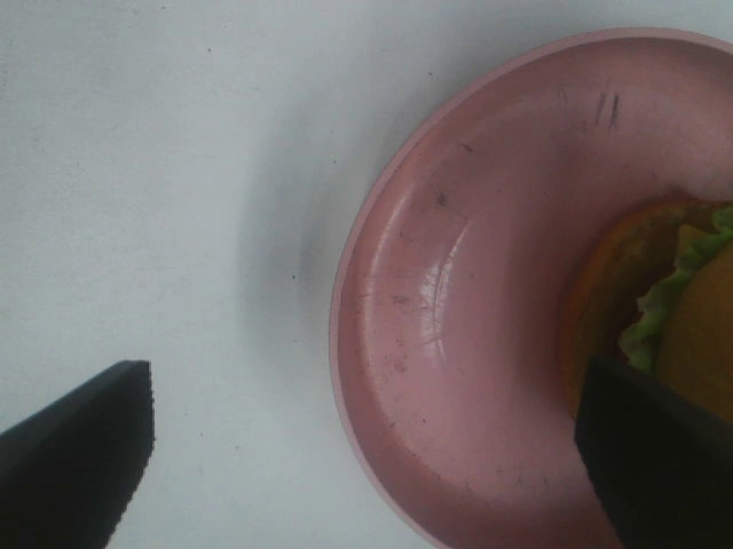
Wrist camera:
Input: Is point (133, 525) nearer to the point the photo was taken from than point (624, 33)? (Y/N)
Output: N.
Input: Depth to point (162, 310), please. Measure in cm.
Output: 19.4 cm.
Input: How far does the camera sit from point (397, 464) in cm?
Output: 20.7 cm.
